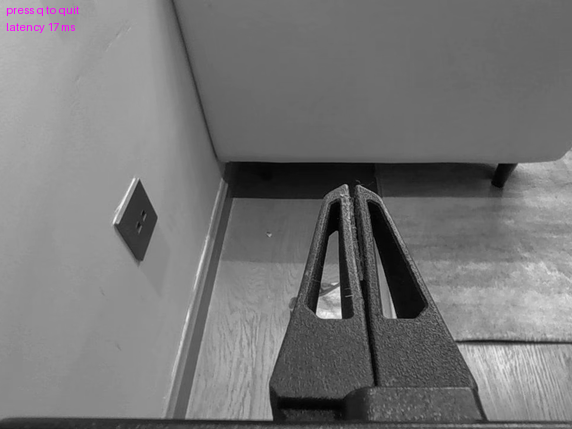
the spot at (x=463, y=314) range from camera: 79 centimeters
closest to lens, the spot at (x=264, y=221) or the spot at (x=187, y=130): the spot at (x=187, y=130)
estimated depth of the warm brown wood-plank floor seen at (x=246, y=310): 85 centimeters
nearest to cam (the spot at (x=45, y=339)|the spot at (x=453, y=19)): the spot at (x=45, y=339)
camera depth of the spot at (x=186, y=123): 76 centimeters
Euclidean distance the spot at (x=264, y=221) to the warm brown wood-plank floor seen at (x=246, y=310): 25 centimeters
